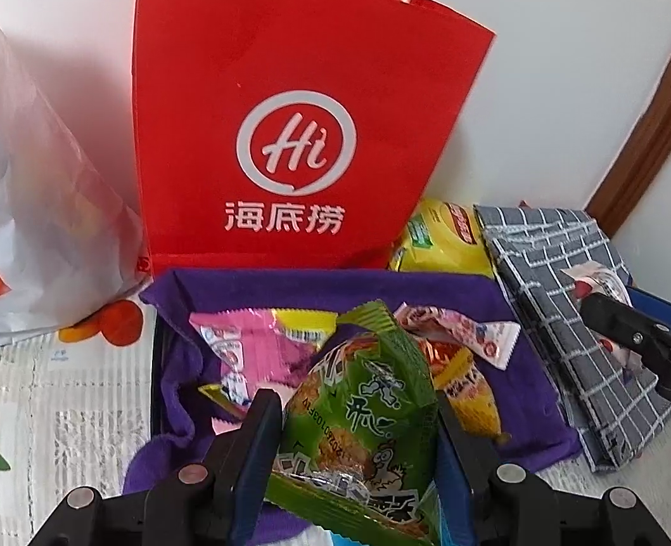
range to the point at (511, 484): 6.5 centimetres
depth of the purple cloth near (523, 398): 31.6 centimetres
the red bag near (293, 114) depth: 24.2 centimetres
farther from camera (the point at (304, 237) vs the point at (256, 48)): The point at (304, 237)
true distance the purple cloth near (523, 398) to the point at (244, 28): 36.4 centimetres
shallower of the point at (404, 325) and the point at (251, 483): The point at (251, 483)
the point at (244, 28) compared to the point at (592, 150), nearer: The point at (244, 28)
